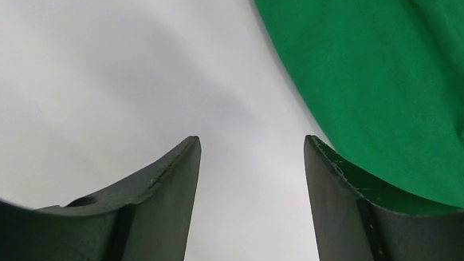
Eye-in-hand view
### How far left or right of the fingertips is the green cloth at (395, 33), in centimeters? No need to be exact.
From here, 9 centimeters to the right.

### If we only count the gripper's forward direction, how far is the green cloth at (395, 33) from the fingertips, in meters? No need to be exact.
Estimated 0.07 meters.

